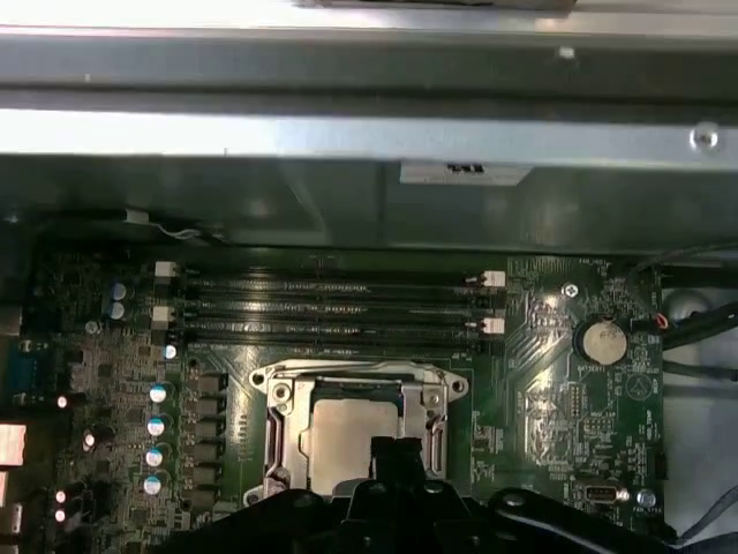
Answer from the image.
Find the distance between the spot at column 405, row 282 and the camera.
21.7cm.

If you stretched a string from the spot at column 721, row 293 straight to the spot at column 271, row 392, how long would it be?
22.9cm.

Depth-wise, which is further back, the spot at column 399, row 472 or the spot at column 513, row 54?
The spot at column 399, row 472.

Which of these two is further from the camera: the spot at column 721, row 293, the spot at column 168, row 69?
The spot at column 721, row 293.

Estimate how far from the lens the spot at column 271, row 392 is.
21.1cm.

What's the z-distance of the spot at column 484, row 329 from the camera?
20.0cm.

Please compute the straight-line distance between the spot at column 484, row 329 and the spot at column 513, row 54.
14.4cm.

